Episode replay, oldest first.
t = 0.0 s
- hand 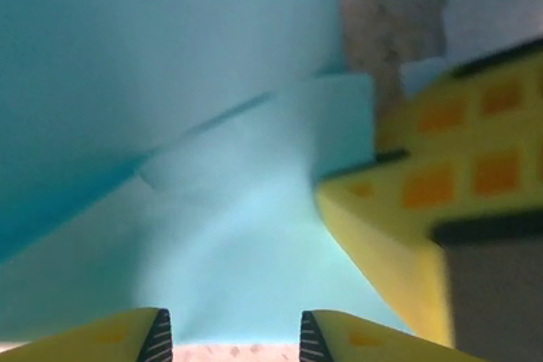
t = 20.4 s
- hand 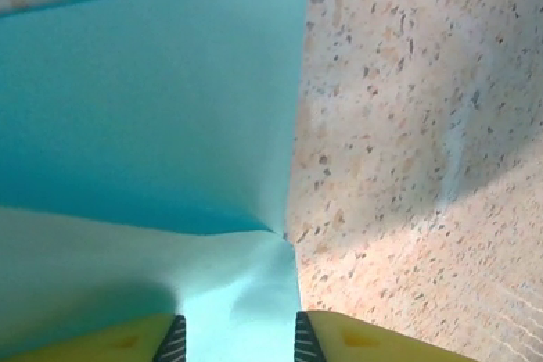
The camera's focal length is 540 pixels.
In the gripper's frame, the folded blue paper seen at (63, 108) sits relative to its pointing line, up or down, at 4.8 cm up.
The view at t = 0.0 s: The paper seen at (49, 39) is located 5.7 cm from the end effector's fingertips.
